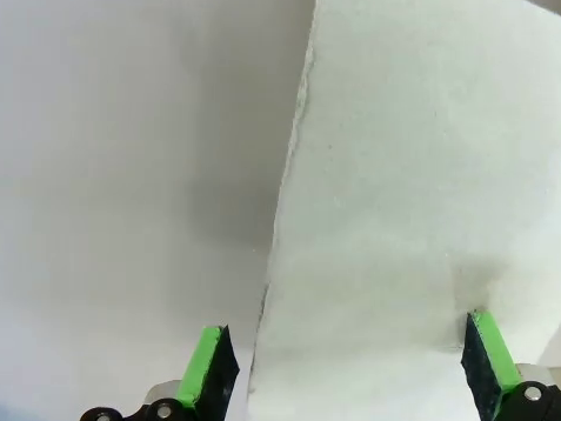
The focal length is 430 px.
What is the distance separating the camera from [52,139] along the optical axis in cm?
22.2

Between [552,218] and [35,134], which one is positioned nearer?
[552,218]

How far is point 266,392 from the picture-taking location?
14.6 cm

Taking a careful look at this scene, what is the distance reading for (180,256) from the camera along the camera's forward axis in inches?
10.13

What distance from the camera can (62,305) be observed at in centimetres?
28.2

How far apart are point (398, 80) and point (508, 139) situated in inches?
1.40

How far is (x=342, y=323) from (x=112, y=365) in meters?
0.254

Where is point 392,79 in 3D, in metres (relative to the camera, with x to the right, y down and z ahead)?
(0.026, -0.031, 0.096)

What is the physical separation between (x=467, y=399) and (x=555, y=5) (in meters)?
0.204

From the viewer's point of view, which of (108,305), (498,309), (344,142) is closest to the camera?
(344,142)

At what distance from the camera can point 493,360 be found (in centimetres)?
10.5

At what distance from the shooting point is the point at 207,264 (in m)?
0.259

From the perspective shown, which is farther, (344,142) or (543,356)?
(543,356)

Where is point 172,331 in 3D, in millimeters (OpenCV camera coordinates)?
(-77, 85, 288)

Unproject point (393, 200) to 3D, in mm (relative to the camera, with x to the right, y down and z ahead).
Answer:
(30, -3, 111)

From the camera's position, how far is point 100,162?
228mm

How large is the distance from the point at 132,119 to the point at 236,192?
0.230ft

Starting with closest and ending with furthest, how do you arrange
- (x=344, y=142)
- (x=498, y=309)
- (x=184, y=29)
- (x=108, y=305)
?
(x=344, y=142) < (x=498, y=309) < (x=184, y=29) < (x=108, y=305)

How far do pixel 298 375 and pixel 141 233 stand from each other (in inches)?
5.81

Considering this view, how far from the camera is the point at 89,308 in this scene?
281 millimetres

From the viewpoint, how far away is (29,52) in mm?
197

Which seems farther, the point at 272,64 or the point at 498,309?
the point at 272,64

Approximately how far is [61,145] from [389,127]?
7.74 inches
